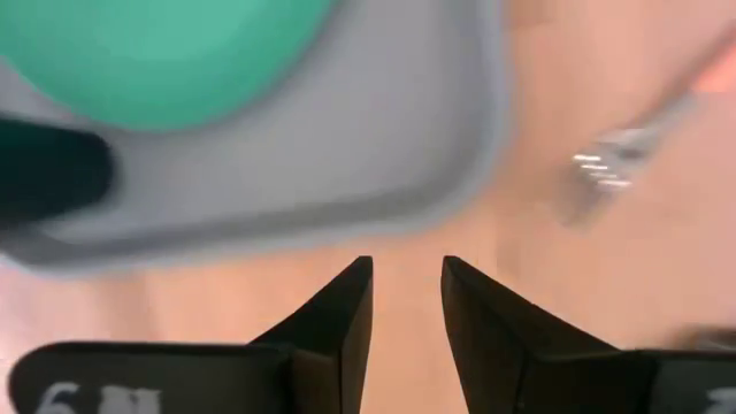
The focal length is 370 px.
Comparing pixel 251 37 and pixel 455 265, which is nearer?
pixel 455 265

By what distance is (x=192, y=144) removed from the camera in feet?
0.759

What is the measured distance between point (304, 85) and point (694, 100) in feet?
0.685

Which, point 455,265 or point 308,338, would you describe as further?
point 455,265

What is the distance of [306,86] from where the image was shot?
21.7 cm

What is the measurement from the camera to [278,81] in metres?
0.218

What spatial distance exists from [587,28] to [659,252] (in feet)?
0.419

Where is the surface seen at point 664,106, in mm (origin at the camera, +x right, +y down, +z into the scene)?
(154, -55, 193)

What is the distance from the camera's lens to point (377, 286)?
0.752 ft

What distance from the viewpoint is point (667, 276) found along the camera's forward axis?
204 mm

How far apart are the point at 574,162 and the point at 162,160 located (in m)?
0.247

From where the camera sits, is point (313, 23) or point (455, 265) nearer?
point (455, 265)

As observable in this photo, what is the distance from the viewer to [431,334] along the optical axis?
0.748 feet

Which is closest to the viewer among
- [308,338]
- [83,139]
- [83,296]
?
[308,338]

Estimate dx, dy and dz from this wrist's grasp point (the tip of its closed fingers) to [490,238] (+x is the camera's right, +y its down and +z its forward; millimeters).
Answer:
(59, -3, 106)

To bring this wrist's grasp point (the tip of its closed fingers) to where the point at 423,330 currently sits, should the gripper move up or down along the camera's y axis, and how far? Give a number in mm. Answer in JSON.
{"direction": "down", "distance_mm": 54}

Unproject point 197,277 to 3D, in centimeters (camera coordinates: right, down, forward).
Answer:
(-11.6, 4.4, 24.6)

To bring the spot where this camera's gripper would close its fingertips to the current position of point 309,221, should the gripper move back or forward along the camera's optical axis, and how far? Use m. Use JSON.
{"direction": "forward", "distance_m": 0.103}

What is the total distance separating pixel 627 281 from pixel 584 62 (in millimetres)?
123

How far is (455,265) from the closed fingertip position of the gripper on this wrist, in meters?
0.017

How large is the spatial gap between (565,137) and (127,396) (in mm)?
219

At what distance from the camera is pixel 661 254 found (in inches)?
8.00

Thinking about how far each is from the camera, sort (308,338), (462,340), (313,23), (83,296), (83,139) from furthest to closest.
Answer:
(83,296)
(83,139)
(313,23)
(462,340)
(308,338)

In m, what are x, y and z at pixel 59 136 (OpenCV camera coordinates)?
(-0.174, -0.042, 0.206)

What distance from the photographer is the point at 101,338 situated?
10.37 inches

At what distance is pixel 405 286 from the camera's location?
0.227 m

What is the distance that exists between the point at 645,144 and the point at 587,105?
0.037m
